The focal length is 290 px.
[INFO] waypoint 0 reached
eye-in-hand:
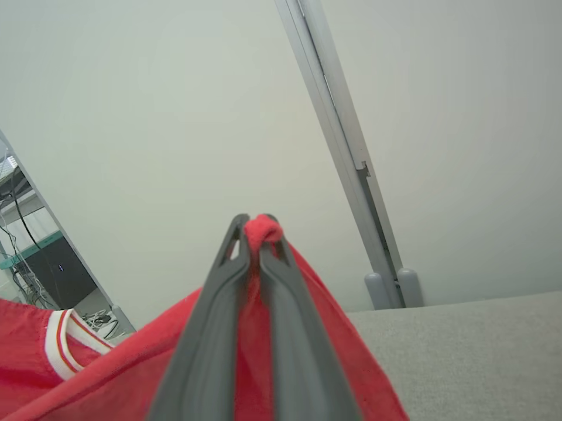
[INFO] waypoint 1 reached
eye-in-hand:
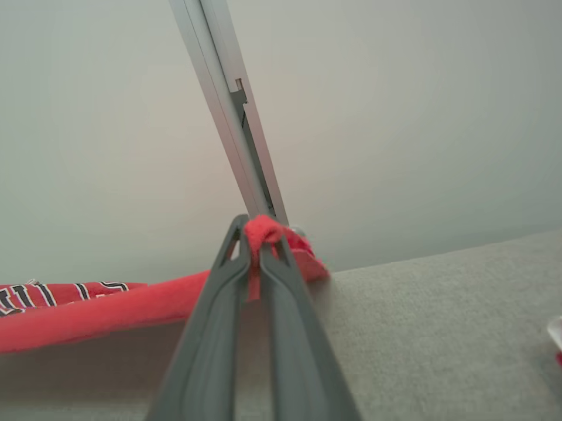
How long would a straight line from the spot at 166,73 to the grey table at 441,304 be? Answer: About 16.9 inches apart.
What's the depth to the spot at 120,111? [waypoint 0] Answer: Close to 28.0 inches.
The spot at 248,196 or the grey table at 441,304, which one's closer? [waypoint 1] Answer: The grey table at 441,304 is nearer.
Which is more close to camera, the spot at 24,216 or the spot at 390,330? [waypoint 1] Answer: The spot at 390,330, by the look of it.
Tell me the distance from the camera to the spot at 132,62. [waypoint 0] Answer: It's 25.5 inches away.
